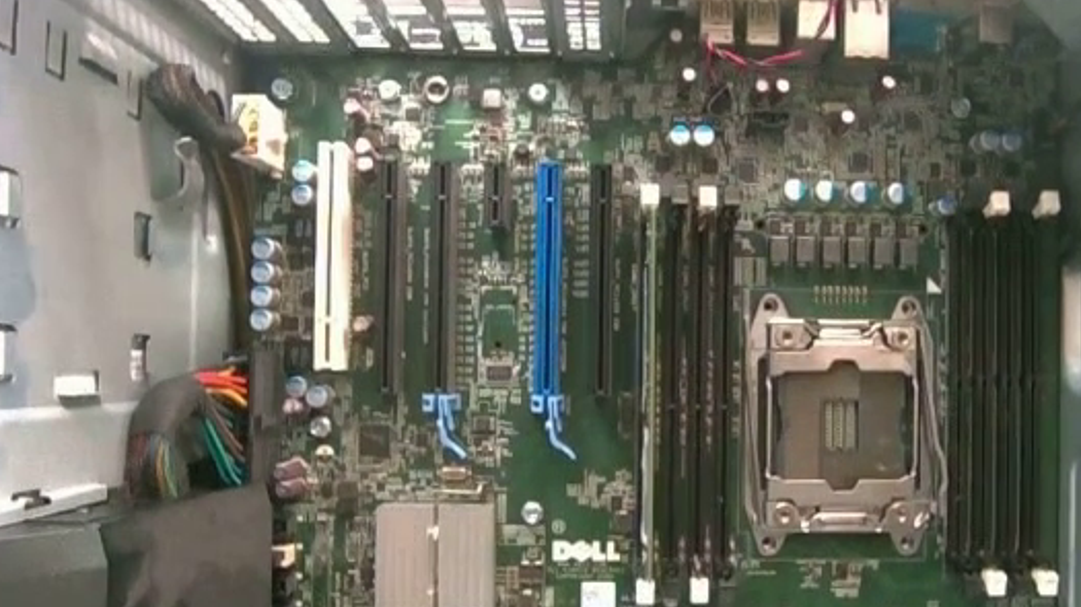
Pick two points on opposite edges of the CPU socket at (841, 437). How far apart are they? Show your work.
Physical span ≈ 8.4 cm
Edge pixels: (841, 319), (841, 531)
Span in the image = 531 − 319 = 212 px
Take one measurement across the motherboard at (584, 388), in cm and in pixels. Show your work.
Physical span ≈ 30.3 cm
Edge pixels: (287, 388), (1053, 388)
Span in the image = 1053 − 287 = 766 px
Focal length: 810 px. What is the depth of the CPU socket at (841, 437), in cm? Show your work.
Distance from the camera = focal length × physical span ÷ span in the image = 810 × 8.4 ÷ 212 = 32.1 cm
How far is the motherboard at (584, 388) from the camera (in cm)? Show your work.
Distance from the camera = focal length × physical span ÷ span in the image = 810 × 30.3 ÷ 766 = 32.0 cm
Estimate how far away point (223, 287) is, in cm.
30.9
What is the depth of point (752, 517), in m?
0.32
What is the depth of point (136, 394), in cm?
25.2
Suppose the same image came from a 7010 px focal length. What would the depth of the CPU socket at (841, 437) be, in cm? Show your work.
Distance from the camera = focal length × physical span ÷ span in the image = 7010 × 8.4 ÷ 212 = 277.8 cm
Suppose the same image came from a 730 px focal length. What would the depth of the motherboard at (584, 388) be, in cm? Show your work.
Distance from the camera = focal length × physical span ÷ span in the image = 730 × 30.3 ÷ 766 = 28.9 cm
